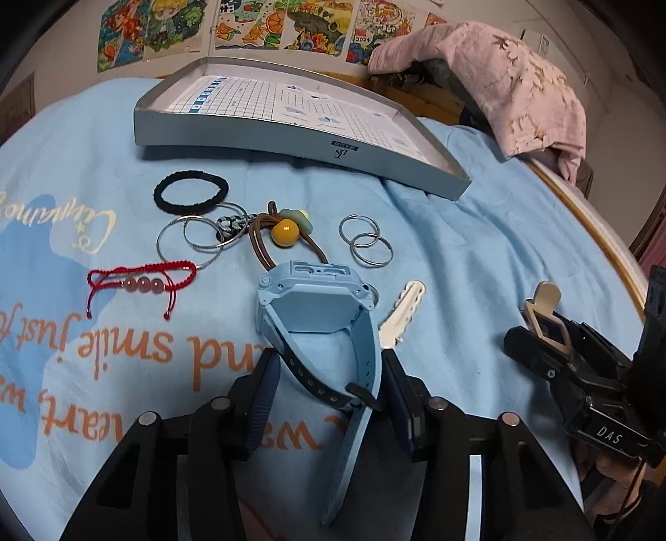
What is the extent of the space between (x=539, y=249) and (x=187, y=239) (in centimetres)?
31.7

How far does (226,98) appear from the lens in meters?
0.219

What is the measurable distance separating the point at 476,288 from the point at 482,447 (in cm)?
11.8

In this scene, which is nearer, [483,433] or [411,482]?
[483,433]

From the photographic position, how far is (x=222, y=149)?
0.193m

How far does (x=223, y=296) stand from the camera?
4.70 inches

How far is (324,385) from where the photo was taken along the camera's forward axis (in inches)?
3.71

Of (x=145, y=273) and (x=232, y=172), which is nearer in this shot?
(x=145, y=273)

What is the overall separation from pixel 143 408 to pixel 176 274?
0.236 feet

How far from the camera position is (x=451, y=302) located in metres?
0.150

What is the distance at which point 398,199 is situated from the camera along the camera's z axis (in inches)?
8.75

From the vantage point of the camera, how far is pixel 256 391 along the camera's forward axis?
3.22 inches

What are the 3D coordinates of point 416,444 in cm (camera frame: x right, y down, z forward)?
(2.6, 4.7, 6.5)

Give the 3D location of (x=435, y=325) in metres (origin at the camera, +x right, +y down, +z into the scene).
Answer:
(0.062, 0.021, 0.142)

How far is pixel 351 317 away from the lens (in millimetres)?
123

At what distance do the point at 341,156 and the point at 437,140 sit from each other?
200 millimetres

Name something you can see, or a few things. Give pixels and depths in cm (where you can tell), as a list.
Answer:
- red bracelet [141, 281]
- bed [479, 234]: 20.9 cm
- watch [317, 303]: 11.4 cm
- white clip [400, 316]: 13.6 cm

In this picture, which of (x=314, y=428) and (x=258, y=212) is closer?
(x=314, y=428)
